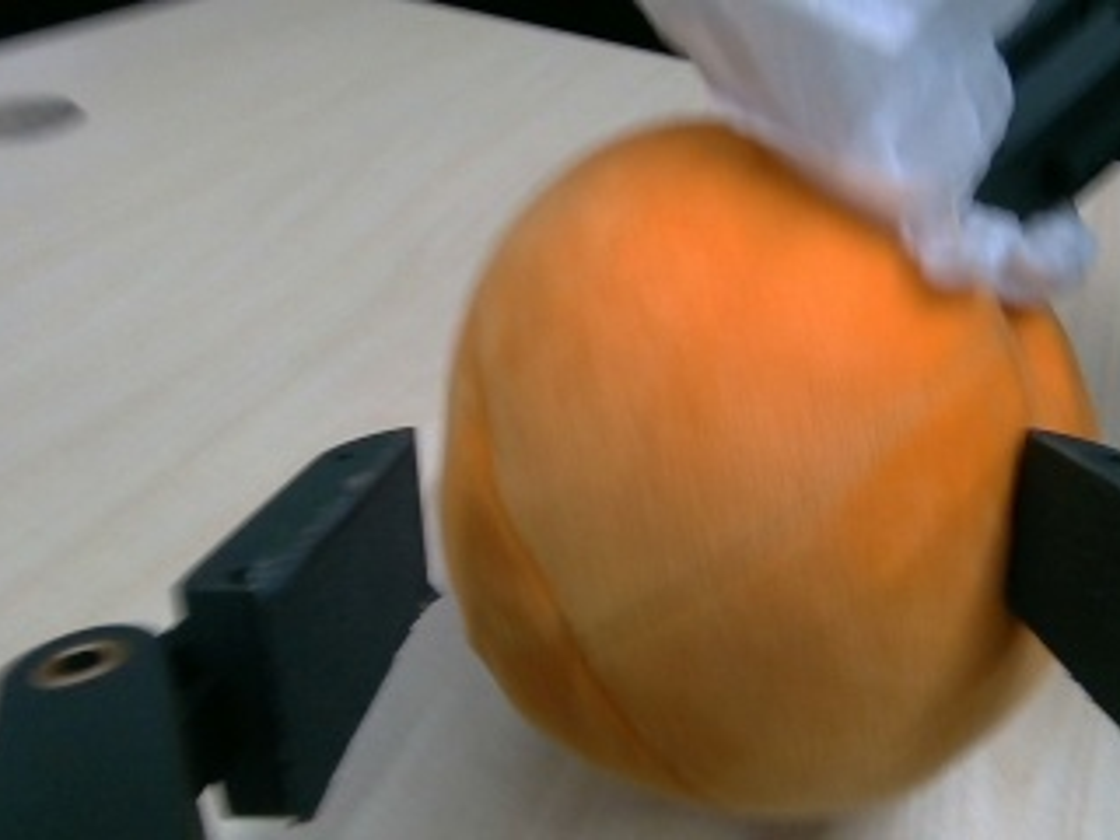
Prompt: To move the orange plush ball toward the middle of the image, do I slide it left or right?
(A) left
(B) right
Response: A

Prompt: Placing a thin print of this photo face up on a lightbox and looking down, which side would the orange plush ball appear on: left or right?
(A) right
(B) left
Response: A

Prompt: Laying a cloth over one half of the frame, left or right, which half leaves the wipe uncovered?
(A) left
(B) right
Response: A

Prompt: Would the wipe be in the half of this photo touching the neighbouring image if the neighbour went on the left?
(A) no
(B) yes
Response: A

